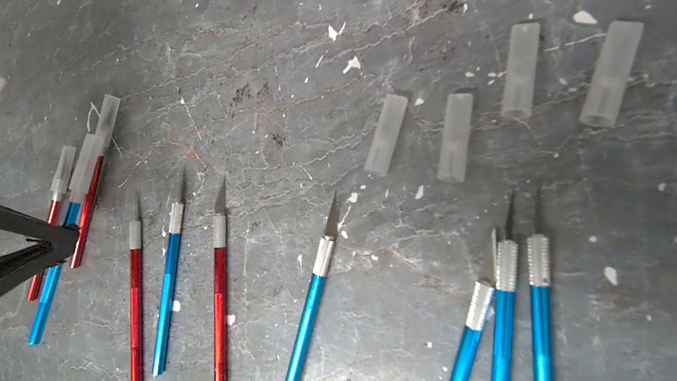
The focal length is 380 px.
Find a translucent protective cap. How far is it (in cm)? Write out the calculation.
Pixel: (624, 32)
Edge pixels: (595, 126), (627, 22)
Size in pixels = sqrt((627 - 595)^2 + (126 - 22)^2) = 109 px
True size ≈ 4.3 cm
Distance from the camera = focal length * true size / size in pixels = 380 * 4.3 / 109 = 15.0 cm
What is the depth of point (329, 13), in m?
0.234
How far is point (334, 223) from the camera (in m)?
0.219
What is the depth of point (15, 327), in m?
0.372
